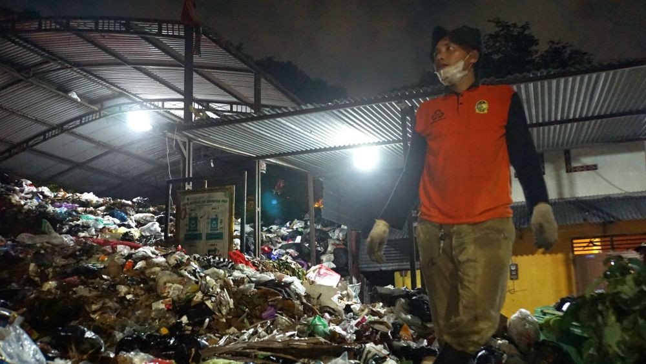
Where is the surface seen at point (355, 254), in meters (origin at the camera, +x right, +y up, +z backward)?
(0.93, -2.07, -11.65)

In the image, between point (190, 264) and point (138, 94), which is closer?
point (190, 264)

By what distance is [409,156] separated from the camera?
7.89 ft

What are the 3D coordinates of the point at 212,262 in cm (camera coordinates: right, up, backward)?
(-168, -123, -621)

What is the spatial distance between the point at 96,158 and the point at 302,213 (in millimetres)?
8429

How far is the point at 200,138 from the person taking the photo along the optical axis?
7793 mm

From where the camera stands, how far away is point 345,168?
10.2m

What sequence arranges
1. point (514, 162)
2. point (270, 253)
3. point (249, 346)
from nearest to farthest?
point (514, 162)
point (249, 346)
point (270, 253)

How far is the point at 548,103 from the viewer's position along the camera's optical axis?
6.04 metres

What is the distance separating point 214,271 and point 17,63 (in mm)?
8395

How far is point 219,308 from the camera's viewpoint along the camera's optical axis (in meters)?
4.82

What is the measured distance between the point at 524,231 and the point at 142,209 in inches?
487

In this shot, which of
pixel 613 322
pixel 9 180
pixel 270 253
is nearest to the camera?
pixel 613 322

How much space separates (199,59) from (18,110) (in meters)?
6.34

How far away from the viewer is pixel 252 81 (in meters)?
10.5

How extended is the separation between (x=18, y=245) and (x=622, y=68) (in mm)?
8259

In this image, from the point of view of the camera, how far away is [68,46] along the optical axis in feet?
31.2

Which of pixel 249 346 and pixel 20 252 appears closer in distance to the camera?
pixel 249 346

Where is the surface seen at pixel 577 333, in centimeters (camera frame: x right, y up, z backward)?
(205, -122, -329)

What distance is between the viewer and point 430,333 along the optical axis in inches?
188

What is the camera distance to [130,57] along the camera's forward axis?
9.93 metres

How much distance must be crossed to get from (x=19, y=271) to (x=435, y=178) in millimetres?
5324
